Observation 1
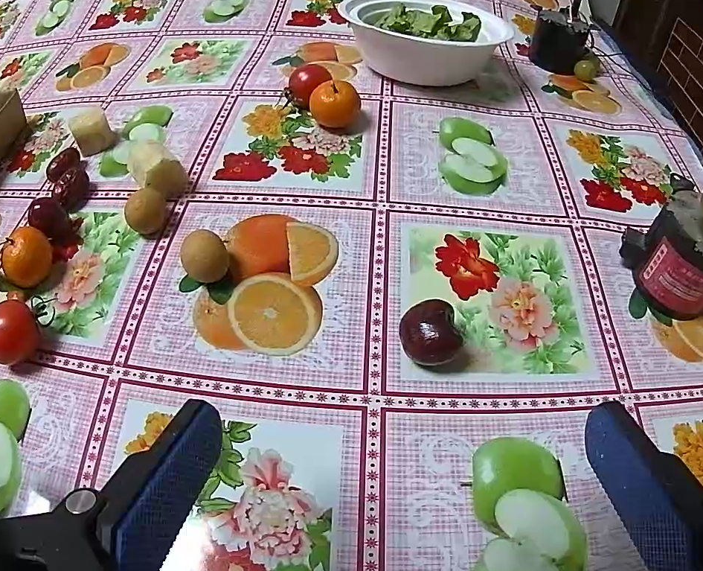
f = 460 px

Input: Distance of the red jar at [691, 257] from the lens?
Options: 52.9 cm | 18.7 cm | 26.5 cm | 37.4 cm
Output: 18.7 cm
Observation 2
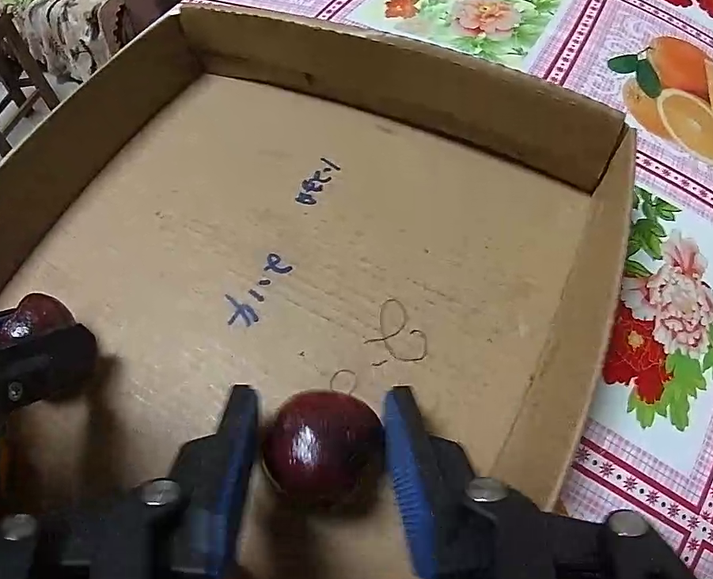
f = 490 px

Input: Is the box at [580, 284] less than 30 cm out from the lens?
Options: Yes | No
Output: Yes
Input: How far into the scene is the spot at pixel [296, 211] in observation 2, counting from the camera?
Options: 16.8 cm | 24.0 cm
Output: 16.8 cm
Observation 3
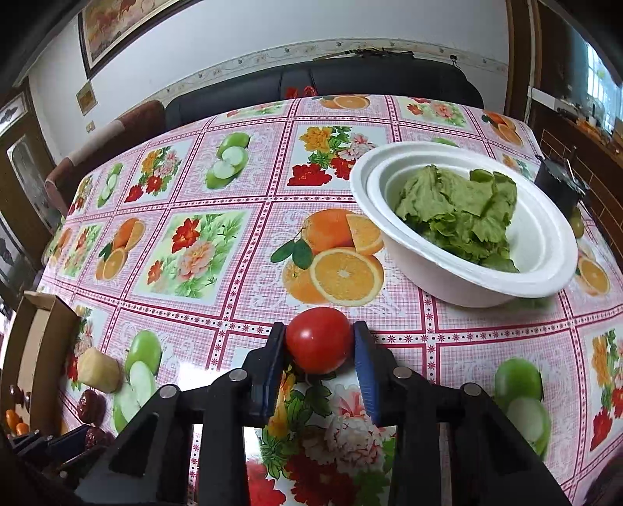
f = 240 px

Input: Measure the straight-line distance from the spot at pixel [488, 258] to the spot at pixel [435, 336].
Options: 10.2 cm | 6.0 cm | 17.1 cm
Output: 6.0 cm
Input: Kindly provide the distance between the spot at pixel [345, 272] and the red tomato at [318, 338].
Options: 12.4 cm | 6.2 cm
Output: 6.2 cm
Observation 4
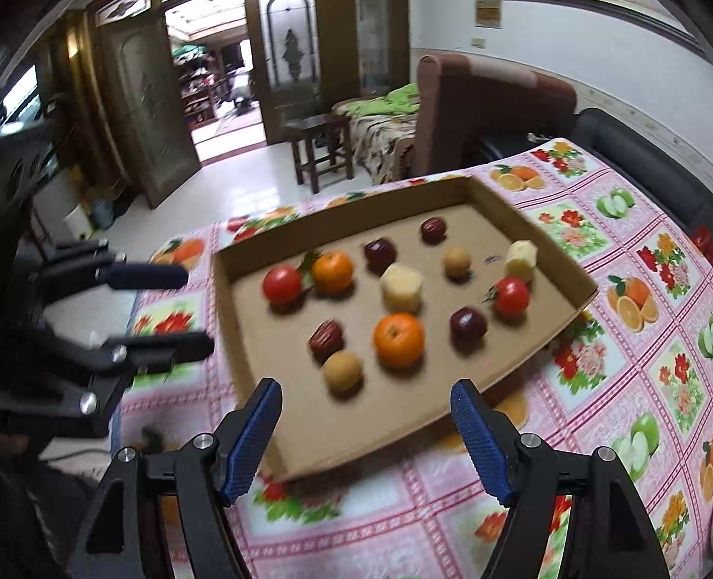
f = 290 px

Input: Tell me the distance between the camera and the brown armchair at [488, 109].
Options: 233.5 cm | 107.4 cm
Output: 107.4 cm
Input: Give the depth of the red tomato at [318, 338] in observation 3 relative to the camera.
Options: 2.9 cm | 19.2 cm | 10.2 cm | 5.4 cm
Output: 10.2 cm
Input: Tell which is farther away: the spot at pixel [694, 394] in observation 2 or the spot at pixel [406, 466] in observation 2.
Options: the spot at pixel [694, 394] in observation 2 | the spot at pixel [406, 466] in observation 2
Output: the spot at pixel [694, 394] in observation 2
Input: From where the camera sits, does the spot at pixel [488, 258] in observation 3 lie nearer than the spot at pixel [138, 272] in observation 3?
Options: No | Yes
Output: Yes
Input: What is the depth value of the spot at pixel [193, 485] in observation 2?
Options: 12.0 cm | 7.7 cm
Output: 7.7 cm
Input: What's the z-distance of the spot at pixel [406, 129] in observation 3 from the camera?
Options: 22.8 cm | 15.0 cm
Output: 22.8 cm
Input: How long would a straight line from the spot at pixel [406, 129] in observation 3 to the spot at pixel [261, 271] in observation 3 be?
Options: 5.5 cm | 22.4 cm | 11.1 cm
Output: 22.4 cm
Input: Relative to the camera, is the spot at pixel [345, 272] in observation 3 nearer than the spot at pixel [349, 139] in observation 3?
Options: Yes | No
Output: Yes
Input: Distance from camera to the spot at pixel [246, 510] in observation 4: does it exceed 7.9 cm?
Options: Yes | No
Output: Yes
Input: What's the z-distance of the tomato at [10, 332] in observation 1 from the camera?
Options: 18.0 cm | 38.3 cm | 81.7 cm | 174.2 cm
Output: 18.0 cm
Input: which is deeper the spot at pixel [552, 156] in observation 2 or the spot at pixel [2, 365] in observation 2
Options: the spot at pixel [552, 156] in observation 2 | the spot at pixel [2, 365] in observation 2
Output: the spot at pixel [552, 156] in observation 2
